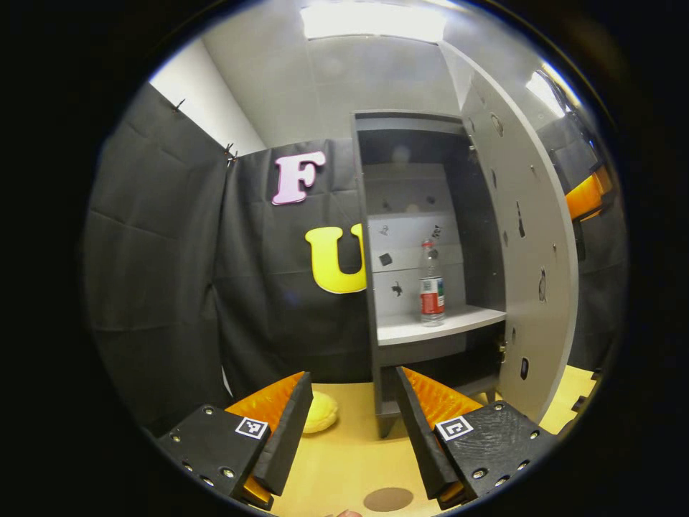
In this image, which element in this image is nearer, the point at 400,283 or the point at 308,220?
the point at 400,283

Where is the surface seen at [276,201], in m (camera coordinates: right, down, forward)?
(-0.405, -0.385, 1.280)

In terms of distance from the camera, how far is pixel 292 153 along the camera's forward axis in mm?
1297

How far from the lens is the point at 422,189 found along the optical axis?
77.7 centimetres

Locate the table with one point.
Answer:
[354, 452]

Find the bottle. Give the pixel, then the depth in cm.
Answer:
(430, 283), 53.0 cm

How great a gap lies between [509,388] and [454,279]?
47.3cm

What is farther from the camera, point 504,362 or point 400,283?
point 400,283

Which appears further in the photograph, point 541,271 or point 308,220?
point 308,220

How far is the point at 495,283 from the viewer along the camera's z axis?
51.9 centimetres

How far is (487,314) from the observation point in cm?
49.9

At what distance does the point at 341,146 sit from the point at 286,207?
0.562 metres

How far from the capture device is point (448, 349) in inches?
28.68

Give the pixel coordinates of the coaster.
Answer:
[387,499]

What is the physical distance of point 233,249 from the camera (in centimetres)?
130.4

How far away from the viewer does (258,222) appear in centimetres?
129.1

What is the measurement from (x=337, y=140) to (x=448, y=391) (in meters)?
1.520

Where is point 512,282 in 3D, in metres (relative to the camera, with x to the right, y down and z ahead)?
(0.402, 0.065, 0.438)

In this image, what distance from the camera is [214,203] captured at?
1452 mm

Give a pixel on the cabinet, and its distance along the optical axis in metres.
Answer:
[430,243], 0.729 metres

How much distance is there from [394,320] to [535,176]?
58.4 centimetres
